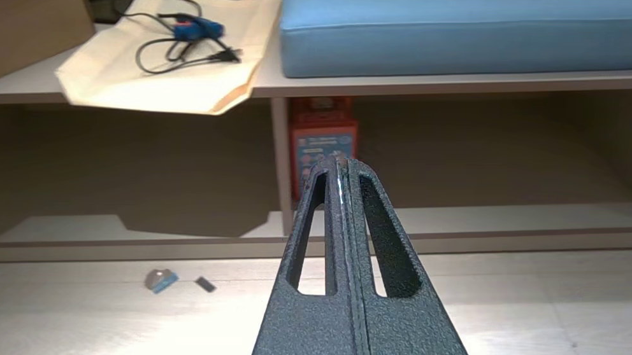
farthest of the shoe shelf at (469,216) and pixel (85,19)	shoe shelf at (469,216)
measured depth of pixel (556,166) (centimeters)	100.2
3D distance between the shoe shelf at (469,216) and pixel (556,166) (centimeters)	29.3
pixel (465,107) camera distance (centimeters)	117.9
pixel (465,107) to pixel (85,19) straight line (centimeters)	94.8
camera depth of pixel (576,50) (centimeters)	62.3
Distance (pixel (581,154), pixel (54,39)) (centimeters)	115.9
